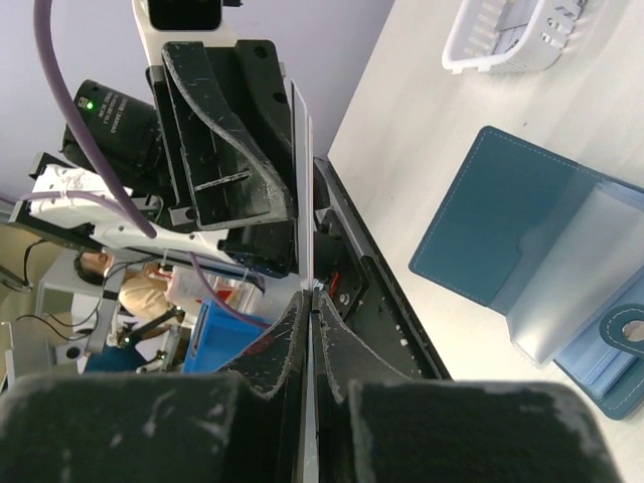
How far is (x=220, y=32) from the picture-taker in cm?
23.0

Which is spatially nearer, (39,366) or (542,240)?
(542,240)

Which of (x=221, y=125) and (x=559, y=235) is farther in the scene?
(x=559, y=235)

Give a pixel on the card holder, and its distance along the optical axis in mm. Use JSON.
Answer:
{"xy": [513, 236], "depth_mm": 240}

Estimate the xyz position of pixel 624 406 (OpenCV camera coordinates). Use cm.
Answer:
(14.3, 7.6, 18.4)

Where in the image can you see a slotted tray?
(508, 41)

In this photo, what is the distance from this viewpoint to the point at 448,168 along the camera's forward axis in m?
0.37

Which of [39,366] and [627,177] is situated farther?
[39,366]

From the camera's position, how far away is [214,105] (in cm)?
18.8

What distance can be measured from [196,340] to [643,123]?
779mm

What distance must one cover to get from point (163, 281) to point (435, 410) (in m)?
1.13

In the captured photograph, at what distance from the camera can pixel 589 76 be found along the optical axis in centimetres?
25.3

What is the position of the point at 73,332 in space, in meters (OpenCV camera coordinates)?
(-0.490, 0.173, 0.772)

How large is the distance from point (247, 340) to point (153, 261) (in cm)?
25.2

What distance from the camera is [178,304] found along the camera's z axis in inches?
41.34

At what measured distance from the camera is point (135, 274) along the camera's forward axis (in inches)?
32.18

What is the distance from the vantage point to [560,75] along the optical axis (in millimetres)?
274

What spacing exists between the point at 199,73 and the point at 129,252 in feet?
2.20

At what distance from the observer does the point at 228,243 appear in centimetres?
45.6
